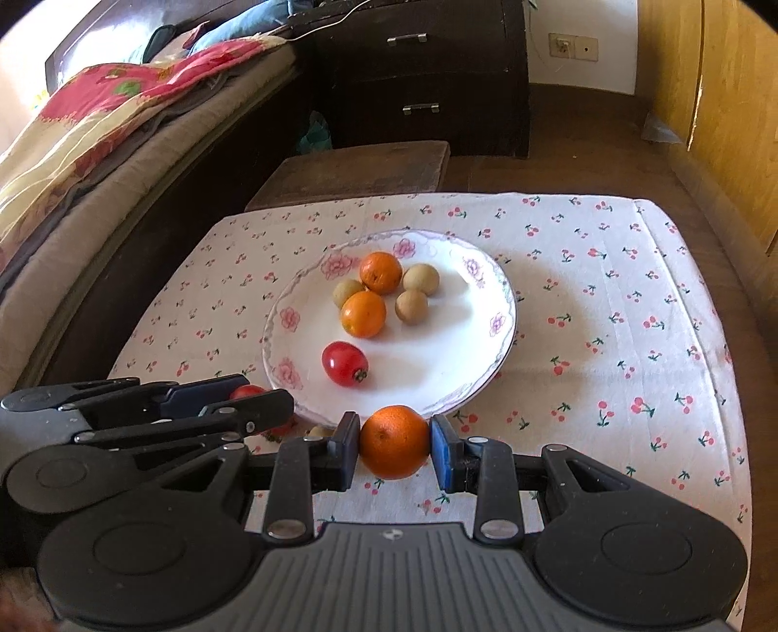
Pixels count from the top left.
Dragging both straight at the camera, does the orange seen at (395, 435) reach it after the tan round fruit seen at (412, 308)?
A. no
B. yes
A
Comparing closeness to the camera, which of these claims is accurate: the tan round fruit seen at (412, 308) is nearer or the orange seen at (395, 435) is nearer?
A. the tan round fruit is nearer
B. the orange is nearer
B
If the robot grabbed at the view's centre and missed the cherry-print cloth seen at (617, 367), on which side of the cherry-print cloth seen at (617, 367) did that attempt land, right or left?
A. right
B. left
B
